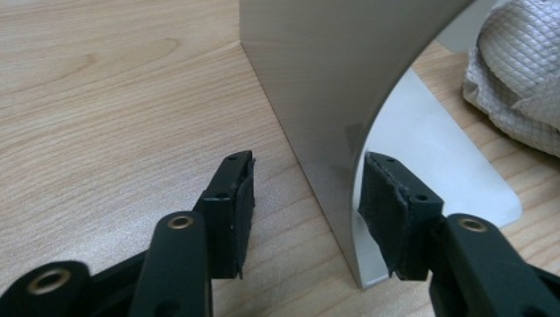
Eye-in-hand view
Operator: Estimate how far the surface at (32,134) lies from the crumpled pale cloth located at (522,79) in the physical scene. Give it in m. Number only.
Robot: 0.209
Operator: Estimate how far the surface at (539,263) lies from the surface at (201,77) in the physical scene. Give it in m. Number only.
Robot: 0.163
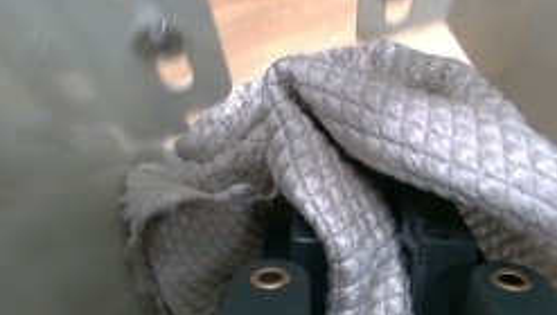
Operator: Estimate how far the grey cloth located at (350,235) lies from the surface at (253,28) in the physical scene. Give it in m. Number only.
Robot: 0.090
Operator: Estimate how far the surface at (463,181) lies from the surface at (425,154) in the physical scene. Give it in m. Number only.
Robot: 0.007
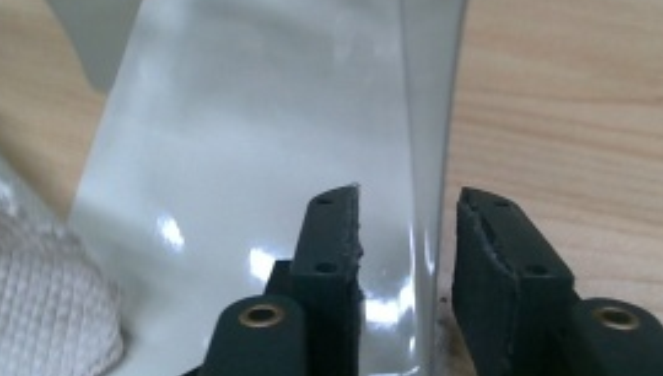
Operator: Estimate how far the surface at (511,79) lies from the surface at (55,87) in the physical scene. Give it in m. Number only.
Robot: 0.134
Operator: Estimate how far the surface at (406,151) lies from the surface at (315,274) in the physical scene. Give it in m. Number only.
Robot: 0.074
